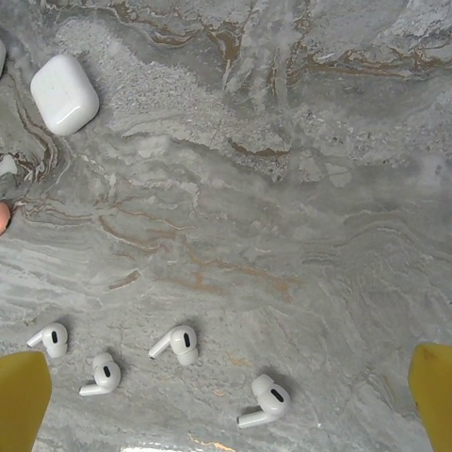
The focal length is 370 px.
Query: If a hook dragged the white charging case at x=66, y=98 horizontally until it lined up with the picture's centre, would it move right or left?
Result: right
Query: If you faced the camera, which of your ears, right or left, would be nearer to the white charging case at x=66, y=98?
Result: right
